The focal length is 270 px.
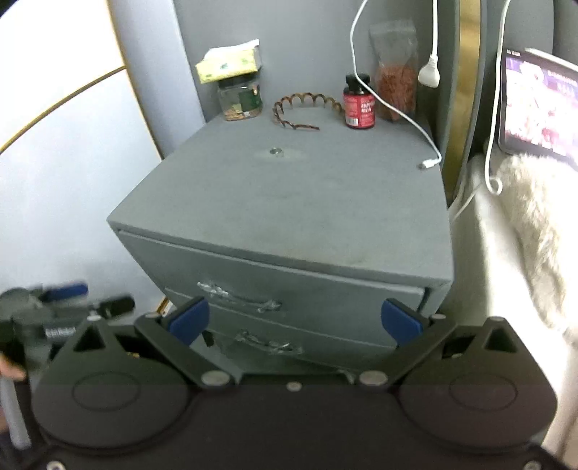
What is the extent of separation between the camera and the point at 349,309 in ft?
1.07

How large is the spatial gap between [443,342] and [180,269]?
404mm

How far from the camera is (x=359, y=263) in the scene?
0.864ft

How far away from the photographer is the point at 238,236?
0.31 meters

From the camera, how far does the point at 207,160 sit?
1.473ft

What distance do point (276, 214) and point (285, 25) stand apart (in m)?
0.45

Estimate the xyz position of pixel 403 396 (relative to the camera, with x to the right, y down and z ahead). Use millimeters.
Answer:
(23, 34, 48)

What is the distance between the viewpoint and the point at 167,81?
1.866 ft

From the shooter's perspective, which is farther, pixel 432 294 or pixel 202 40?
pixel 202 40

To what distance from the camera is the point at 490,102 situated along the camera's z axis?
29.7cm

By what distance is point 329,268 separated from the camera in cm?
27.3

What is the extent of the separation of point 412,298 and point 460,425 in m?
0.25

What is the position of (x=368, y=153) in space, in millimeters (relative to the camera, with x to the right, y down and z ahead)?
(112, -139, 391)

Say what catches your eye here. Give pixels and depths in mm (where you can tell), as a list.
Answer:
- white charging cable (415, 123)
- grey two-drawer bedside cabinet (289, 217): 320 mm
- red-labelled dark pill bottle (358, 103): 413 mm
- white fleecy bed cover (524, 224): 231 mm
- brown wavy headband (307, 94): 539 mm

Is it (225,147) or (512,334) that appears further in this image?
(225,147)

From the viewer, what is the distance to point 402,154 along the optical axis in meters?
0.38

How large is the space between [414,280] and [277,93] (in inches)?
21.15

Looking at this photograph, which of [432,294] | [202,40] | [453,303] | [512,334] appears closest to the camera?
[512,334]
